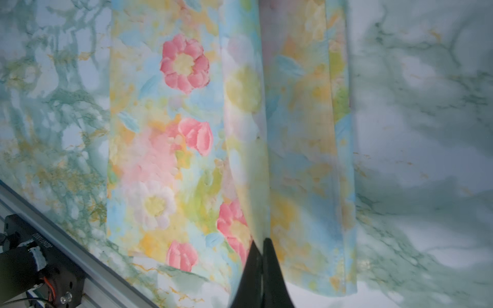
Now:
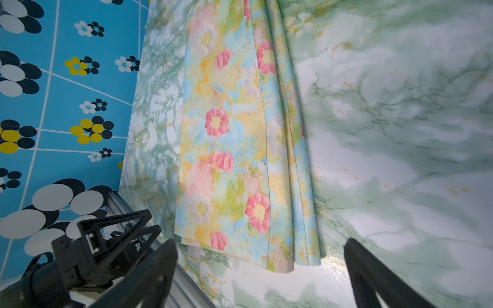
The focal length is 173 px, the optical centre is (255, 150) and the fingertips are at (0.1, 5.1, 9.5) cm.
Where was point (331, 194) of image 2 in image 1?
[381, 195]
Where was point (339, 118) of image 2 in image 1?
[411, 86]
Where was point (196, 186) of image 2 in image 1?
[145, 170]
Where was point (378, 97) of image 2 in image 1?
[481, 62]
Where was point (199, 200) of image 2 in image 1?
[151, 193]
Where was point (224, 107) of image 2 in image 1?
[201, 39]
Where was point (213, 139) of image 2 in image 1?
[178, 95]
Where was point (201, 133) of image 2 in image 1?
[153, 80]
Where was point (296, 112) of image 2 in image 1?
[346, 67]
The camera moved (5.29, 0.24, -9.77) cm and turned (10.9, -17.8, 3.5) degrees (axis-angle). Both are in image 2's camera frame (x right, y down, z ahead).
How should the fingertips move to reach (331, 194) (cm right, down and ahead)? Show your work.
In image 1: (381, 195)
Lens distortion: small
Without the rotation = (381, 195) rotated by (-10.9, 17.8, -3.5) degrees = (517, 245)
Shift in x = 517 - 331 = 186 px
Pixels from centre = 517 - 255 = 262 px
Depth = (focal length * move right - pixels from centre * move ahead) / shift = (173 * 5.29 - 262 * (-9.77)) / 186 = (915.17 - (-2559.74)) / 186 = 3474.91 / 186 = 18.7 cm
Right of the camera ≈ 8.1 cm
Down from the camera ≈ 4.5 cm
From the fingertips = (right, down, depth) - fingertips = (8.1, 4.5, 18.7) - (0.1, 5.1, 9.5) = (8.0, -0.6, 9.2) cm
Between the fingers? no
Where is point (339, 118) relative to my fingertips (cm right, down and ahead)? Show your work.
In image 1: (411, 86)
Lens distortion: small
Without the rotation = (411, 86) rotated by (-10.9, 17.8, -3.5) degrees = (526, 88)
Shift in x = 526 - 339 = 187 px
Pixels from centre = 526 - 255 = 271 px
Depth = (focal length * move right - pixels from centre * move ahead) / shift = (173 * 5.29 - 271 * (-9.77)) / 187 = (915.17 - (-2647.67)) / 187 = 3562.84 / 187 = 19.1 cm
Right of the camera ≈ 9.1 cm
Down from the camera ≈ -3.3 cm
From the fingertips = (right, down, depth) - fingertips = (9.1, -3.3, 19.1) - (0.1, 5.1, 9.5) = (9.0, -8.4, 9.6) cm
Between the fingers? no
